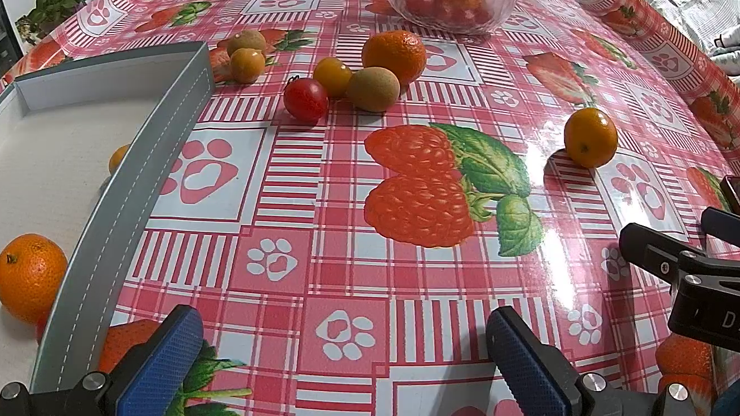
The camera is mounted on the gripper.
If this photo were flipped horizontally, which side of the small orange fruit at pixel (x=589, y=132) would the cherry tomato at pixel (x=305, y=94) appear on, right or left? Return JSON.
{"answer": "right"}
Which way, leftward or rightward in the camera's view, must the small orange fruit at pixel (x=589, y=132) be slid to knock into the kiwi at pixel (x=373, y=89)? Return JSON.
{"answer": "leftward"}
